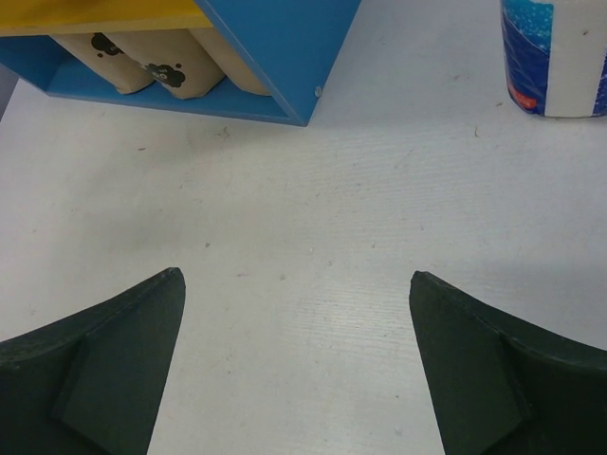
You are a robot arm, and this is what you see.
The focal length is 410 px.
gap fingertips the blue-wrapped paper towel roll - 21.7 cm
